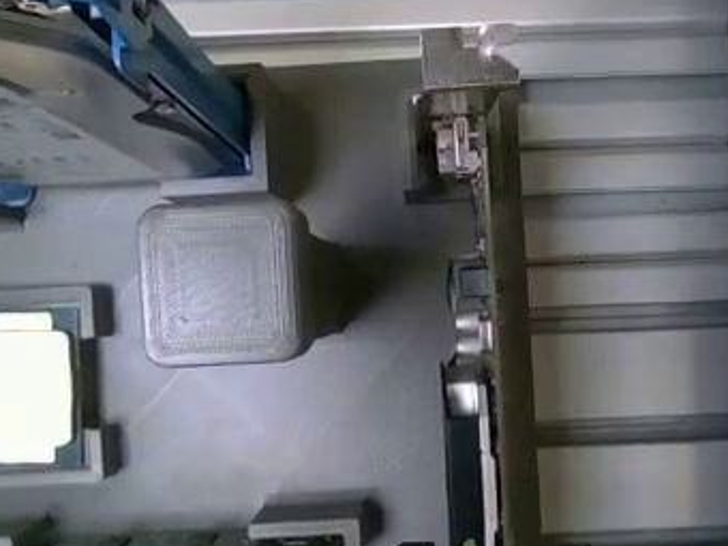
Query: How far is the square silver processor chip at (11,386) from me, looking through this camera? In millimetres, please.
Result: about 281 millimetres
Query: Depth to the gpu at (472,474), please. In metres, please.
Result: about 0.209 metres
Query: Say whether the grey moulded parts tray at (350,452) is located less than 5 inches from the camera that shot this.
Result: nope
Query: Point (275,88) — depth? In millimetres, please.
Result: about 284 millimetres
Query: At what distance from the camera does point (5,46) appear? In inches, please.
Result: about 6.2 inches
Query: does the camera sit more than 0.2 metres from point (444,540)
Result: yep
